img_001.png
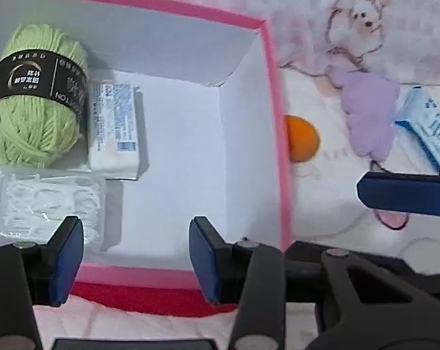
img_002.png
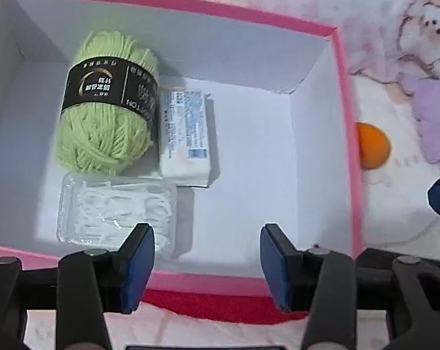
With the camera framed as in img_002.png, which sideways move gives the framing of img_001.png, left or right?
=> right
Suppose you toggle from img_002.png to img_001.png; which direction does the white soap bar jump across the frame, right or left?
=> left
